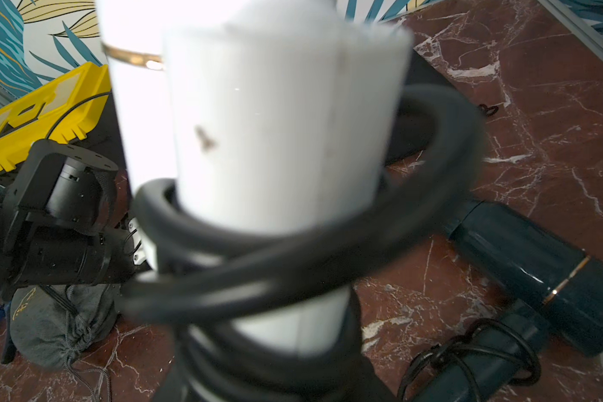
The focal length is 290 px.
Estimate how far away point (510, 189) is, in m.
0.335
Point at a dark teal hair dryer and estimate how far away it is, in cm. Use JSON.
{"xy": [552, 274], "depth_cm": 23.3}
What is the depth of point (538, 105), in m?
0.372
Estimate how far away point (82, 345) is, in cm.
39.0
